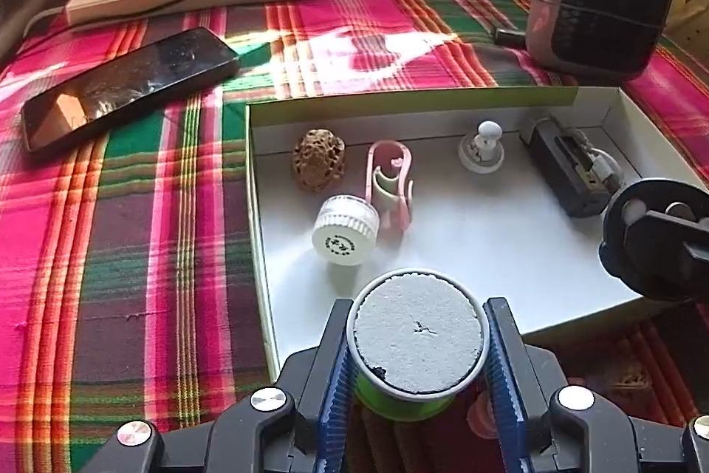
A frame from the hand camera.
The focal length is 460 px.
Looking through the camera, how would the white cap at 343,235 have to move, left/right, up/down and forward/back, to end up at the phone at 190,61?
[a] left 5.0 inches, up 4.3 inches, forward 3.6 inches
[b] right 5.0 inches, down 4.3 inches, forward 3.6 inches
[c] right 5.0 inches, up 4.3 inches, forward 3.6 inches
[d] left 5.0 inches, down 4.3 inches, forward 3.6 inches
a

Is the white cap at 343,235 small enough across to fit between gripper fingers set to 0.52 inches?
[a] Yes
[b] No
b

